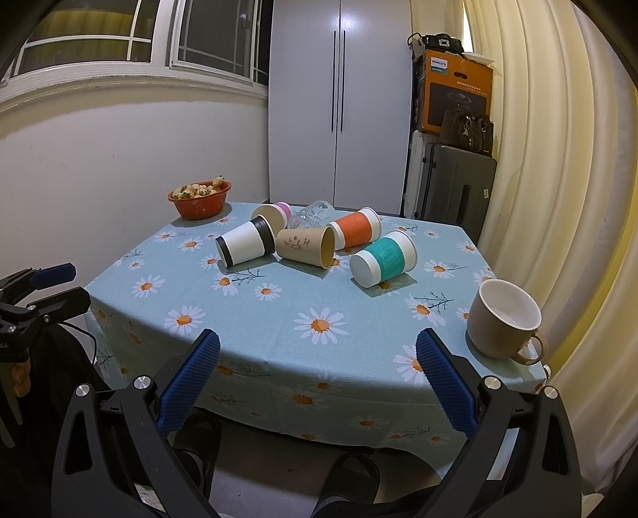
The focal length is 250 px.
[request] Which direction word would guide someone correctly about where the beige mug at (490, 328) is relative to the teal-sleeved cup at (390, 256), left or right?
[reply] Right
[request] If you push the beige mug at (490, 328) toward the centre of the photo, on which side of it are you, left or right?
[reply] Right
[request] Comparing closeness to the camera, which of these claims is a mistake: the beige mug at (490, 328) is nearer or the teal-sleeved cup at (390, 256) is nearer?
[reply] The teal-sleeved cup is nearer
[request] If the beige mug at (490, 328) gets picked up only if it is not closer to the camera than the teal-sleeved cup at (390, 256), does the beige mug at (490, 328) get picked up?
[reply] No
